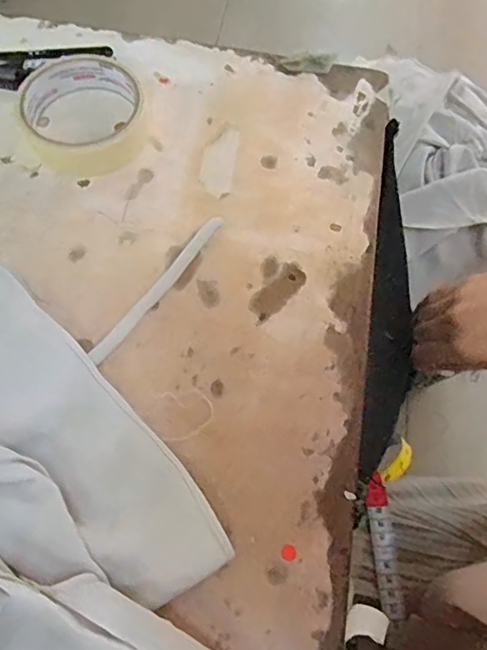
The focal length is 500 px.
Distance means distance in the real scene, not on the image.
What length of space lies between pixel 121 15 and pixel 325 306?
1.747 metres

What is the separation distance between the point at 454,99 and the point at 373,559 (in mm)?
605

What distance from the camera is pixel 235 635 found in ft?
0.812

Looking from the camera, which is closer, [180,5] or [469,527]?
[469,527]

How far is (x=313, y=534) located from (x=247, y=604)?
48mm

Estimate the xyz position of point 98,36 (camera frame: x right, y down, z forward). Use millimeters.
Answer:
(-114, -227, 395)

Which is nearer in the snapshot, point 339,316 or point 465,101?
point 339,316

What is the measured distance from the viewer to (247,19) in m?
1.781

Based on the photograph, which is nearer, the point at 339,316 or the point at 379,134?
the point at 339,316

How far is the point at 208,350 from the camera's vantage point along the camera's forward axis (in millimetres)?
304

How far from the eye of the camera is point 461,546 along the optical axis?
383mm

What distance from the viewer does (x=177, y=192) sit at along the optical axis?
1.144 feet

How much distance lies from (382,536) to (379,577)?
0.029 m

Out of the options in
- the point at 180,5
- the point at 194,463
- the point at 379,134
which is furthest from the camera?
the point at 180,5

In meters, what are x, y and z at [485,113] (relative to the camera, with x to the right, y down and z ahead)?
(0.339, -0.296, 0.704)

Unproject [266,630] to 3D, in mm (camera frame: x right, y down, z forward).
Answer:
(12, 151, 249)

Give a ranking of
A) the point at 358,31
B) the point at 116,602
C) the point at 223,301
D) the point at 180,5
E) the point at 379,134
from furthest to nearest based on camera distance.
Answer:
the point at 358,31 > the point at 180,5 > the point at 379,134 > the point at 223,301 > the point at 116,602

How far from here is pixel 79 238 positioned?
1.082ft

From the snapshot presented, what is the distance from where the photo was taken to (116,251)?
329 mm

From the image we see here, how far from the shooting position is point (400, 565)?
38.9 centimetres

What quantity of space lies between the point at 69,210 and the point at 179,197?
0.243 feet

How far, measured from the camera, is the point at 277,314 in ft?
1.035

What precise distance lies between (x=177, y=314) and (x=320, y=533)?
0.150 meters
